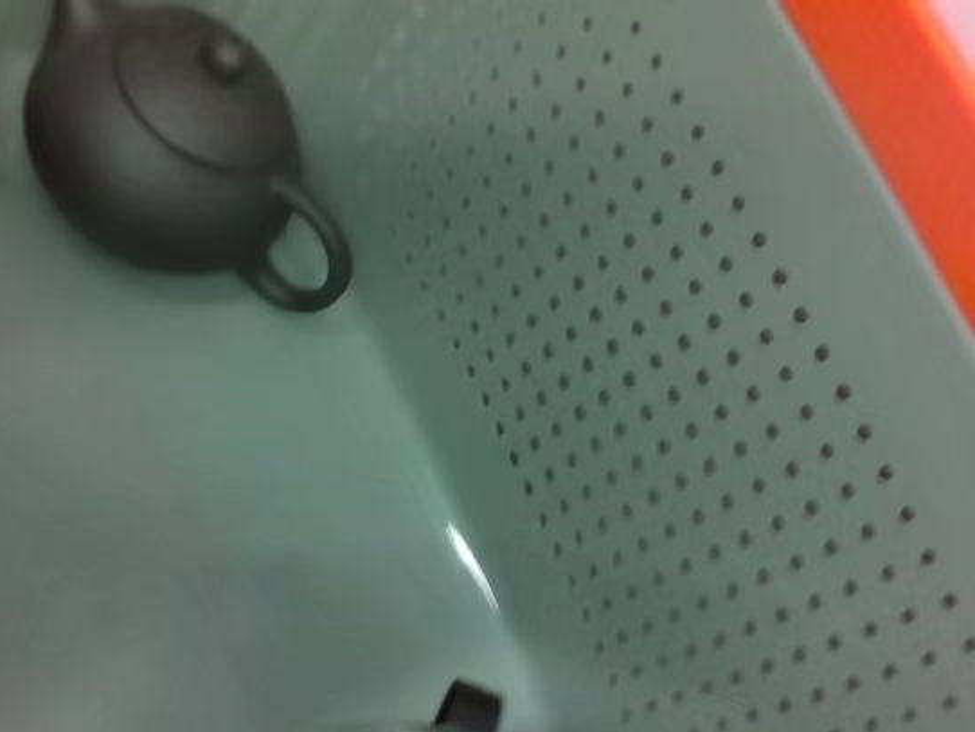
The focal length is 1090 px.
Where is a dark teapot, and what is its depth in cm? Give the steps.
Position in the image: (157, 117)
Opposite edges: (163, 269), (234, 33)
Size in pixels = sqrt((234 - 163)**2 + (269 - 33)**2) = 246 px
Physical size ~ 7.0 cm
Depth = focal length * physical size / size in pixels = 1090 * 7.0 / 246 = 31.0 cm
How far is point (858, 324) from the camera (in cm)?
24.5
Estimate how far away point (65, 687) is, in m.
0.259
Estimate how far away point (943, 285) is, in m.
0.231
